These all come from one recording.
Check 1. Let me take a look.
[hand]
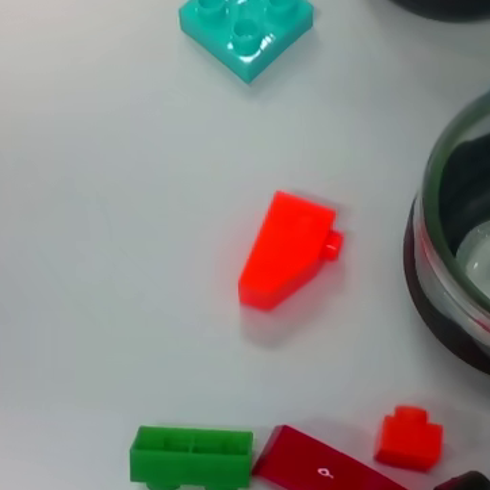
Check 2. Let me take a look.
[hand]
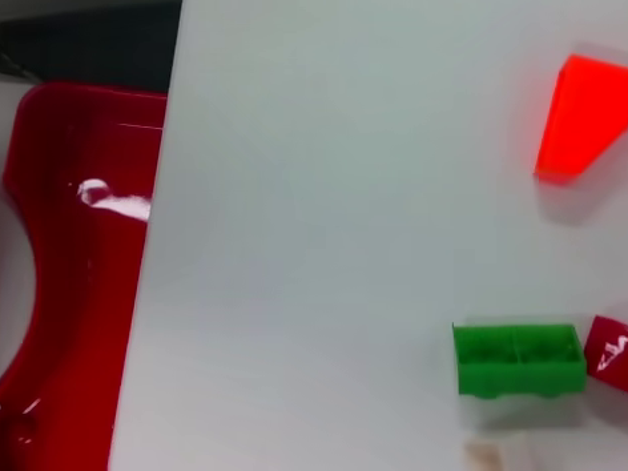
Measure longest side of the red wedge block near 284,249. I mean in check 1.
about 3.4 cm
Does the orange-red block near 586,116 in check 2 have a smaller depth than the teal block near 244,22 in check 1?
yes
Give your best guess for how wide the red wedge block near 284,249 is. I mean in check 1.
about 2.0 cm
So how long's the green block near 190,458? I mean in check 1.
about 3.1 cm
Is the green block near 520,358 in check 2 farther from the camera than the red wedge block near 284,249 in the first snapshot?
no
